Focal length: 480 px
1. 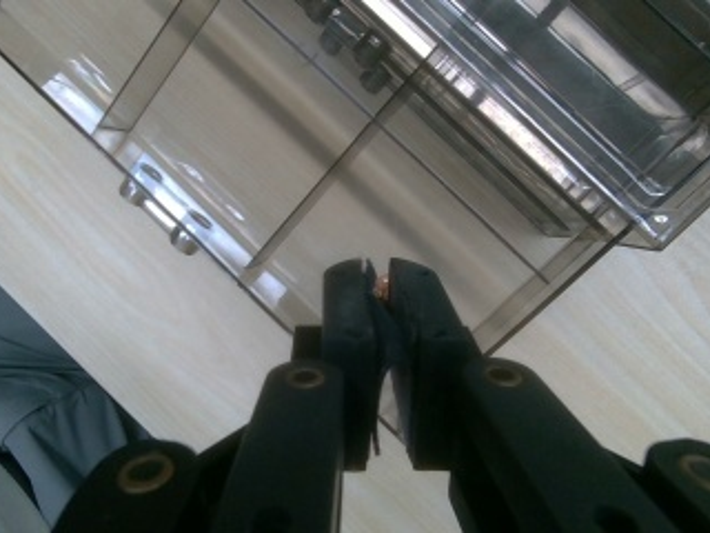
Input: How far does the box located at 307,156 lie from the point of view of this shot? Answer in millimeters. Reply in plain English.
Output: 235 millimetres, roughly.
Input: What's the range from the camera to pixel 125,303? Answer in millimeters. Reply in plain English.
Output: It's 256 millimetres away.
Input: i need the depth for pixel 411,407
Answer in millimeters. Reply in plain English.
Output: It's about 79 millimetres away.
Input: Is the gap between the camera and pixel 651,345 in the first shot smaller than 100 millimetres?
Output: no
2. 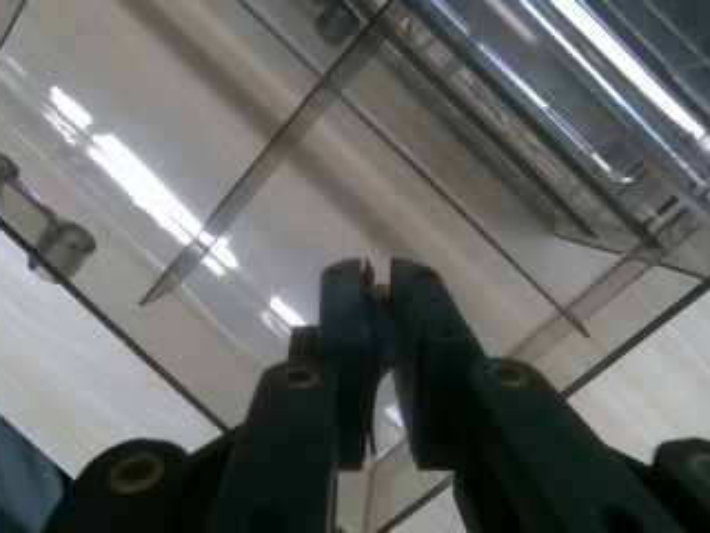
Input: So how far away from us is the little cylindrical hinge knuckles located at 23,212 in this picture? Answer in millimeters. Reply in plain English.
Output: Maybe 107 millimetres.
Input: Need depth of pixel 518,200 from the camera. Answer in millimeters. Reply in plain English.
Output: Depth: 178 millimetres.
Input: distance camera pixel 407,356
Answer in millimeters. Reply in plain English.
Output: I'd say 84 millimetres.
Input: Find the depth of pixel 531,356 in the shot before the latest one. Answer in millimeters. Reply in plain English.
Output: Approximately 237 millimetres.
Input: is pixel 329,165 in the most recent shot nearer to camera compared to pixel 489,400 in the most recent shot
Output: no
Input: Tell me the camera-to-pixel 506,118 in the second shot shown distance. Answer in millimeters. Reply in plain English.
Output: Maybe 172 millimetres.
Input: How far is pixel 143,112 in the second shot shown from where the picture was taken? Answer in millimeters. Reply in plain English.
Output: The camera is 179 millimetres from pixel 143,112 in the second shot shown.
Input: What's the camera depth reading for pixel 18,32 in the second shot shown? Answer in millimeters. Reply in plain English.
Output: Approximately 176 millimetres.
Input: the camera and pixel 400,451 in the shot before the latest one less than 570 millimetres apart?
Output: yes
